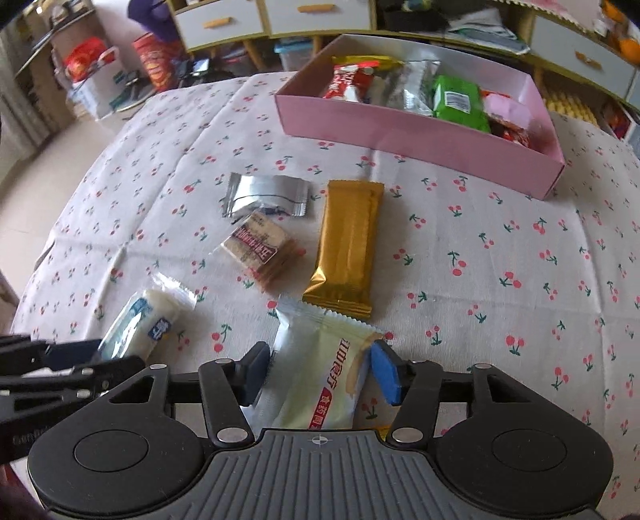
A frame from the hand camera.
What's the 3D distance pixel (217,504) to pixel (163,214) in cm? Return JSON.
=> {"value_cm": 25.0}
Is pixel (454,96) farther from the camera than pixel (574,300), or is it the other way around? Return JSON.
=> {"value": "pixel (454,96)"}
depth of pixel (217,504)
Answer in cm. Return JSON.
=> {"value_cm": 3.6}
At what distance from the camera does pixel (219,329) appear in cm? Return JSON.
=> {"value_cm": 17.6}
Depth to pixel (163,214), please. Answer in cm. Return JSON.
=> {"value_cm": 23.4}
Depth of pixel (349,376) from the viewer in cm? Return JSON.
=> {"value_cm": 12.7}
